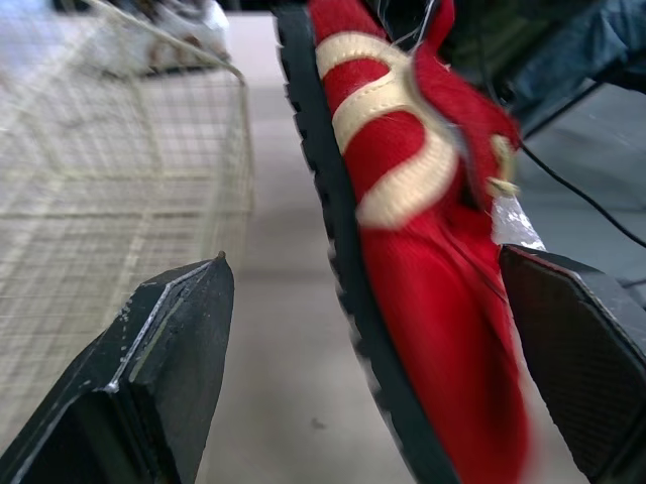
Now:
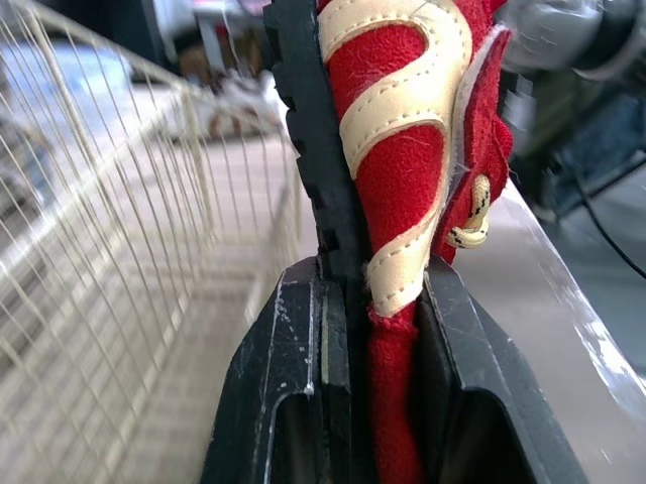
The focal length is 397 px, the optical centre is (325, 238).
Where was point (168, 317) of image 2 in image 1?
[119, 257]
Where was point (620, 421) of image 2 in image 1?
hidden
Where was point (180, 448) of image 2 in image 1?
hidden
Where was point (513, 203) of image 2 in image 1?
hidden
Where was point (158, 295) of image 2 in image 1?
[107, 236]
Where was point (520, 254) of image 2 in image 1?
hidden
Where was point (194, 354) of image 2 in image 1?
hidden
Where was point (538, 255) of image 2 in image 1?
hidden
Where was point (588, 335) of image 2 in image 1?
hidden
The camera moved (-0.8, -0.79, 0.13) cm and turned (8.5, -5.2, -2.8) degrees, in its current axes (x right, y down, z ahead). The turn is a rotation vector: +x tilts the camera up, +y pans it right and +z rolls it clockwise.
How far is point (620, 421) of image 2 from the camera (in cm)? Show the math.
Same point in image 1: hidden, so can't triangulate
Depth ≈ 21.7 cm
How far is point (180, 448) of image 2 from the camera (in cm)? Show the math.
Same point in image 1: hidden, so can't triangulate
Depth ≈ 20.2 cm
